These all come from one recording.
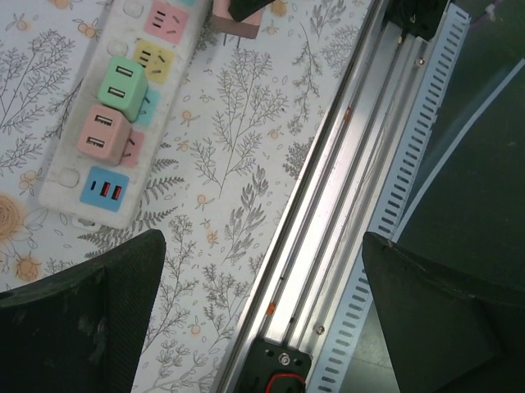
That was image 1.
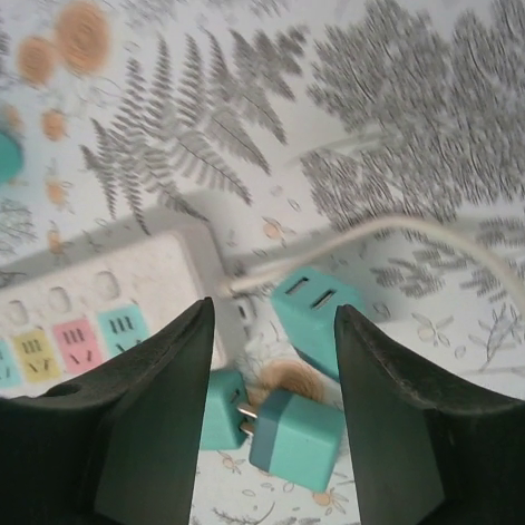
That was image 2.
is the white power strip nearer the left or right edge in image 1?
left
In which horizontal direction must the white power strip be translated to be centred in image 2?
right
